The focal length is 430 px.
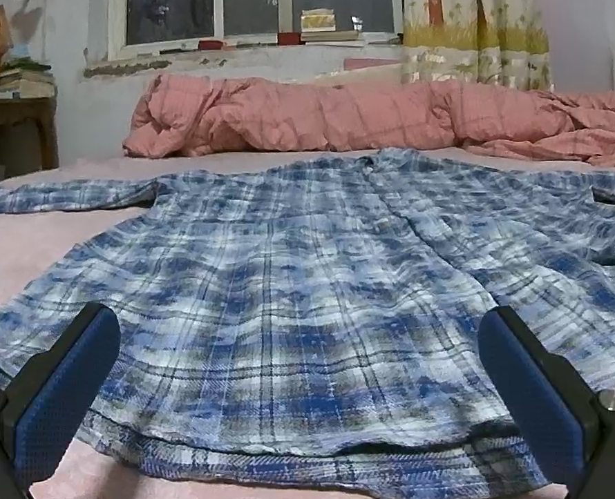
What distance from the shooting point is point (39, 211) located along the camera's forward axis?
0.479m

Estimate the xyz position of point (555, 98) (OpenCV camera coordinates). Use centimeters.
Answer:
(73.5, -41.3, 103.2)

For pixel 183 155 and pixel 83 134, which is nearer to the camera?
pixel 183 155

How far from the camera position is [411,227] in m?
0.414

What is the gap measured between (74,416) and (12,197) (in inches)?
22.40

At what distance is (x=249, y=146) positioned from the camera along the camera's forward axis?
1150 millimetres

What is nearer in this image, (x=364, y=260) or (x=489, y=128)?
(x=364, y=260)

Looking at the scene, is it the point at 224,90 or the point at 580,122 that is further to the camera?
the point at 224,90

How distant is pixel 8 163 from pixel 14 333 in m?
1.623

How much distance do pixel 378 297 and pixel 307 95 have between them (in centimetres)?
100.7

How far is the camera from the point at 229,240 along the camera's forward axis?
37.8cm

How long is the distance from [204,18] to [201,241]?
147.2cm

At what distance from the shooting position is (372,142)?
1131mm

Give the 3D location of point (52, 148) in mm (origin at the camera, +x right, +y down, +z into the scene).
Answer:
(-1008, -367, 1428)

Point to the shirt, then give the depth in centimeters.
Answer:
(298,276), 29.6 centimeters

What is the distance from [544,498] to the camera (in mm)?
103

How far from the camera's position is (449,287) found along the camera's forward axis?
0.254 m

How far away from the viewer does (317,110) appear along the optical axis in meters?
1.121
